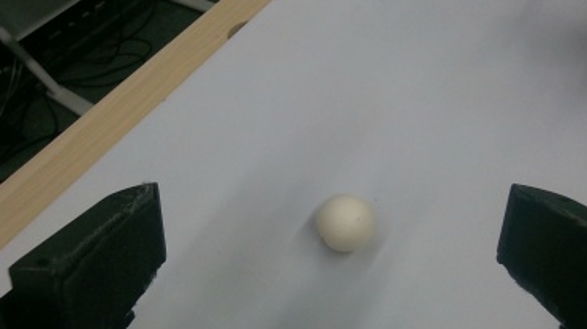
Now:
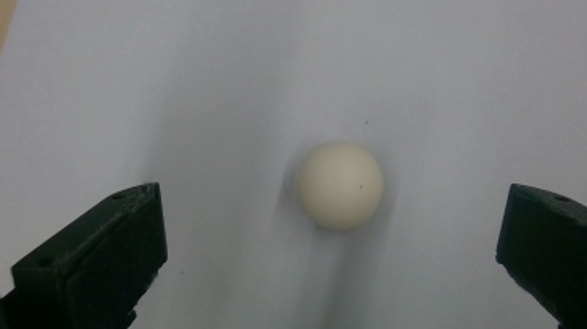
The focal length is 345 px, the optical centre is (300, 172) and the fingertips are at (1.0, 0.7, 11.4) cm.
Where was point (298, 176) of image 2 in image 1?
[317, 216]
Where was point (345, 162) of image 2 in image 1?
[348, 204]
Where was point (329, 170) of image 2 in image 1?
[337, 207]
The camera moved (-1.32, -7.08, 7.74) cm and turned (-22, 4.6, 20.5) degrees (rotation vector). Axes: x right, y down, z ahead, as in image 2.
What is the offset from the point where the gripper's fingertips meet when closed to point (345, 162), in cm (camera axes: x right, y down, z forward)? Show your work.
Match in image 1: (348, 204)
Lens distortion: small
Corrected for the turn = (348, 204) rotated by (22, -4.6, -20.5) degrees = (306, 57)
Disparity in y = 57 − 162 = -105 px
Pixels from centre = 57 − 172 = -115 px
Depth = (focal length × move down − pixels from centre × move ahead) / disparity = (345 × (-7.08) − (-115) × 7.74) / (-105) = (-2442.6 − (-890.1)) / (-105) = -1552.5 / (-105) = 14.8 cm
Right of the camera = (x − centre x) × depth / focal length = (345 − 300) × 14.8 / 345 = 1.9 cm
Down from the camera = (y − centre y) × depth / focal length = (162 − 172) × 14.8 / 345 = -0.4 cm
Offset = (right, down, depth) − fingertips = (1.9, -0.4, 14.8) − (1.0, 0.7, 11.4) = (0.9, -1.1, 3.4) cm
Would the fingertips close on that exact spot? no
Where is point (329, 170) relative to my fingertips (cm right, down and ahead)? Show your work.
Match in image 1: (337, 207)
Lens distortion: small
Corrected for the turn = (337, 207) rotated by (22, -4.6, -20.5) degrees = (296, 64)
Disparity in y = 64 − 170 = -106 px
Pixels from centre = 64 − 172 = -108 px
Depth = (focal length × move down − pixels from centre × move ahead) / disparity = (345 × (-7.08) − (-108) × 7.74) / (-106) = (-2442.6 − (-835.92)) / (-106) = -1606.68 / (-106) = 15.2 cm
Right of the camera = (x − centre x) × depth / focal length = (329 − 300) × 15.2 / 345 = 1.3 cm
Down from the camera = (y − centre y) × depth / focal length = (170 − 172) × 15.2 / 345 = -0.1 cm
Offset = (right, down, depth) − fingertips = (1.3, -0.1, 15.2) − (1.0, 0.7, 11.4) = (0.3, -0.8, 3.8) cm
Would the fingertips close on that exact spot? no
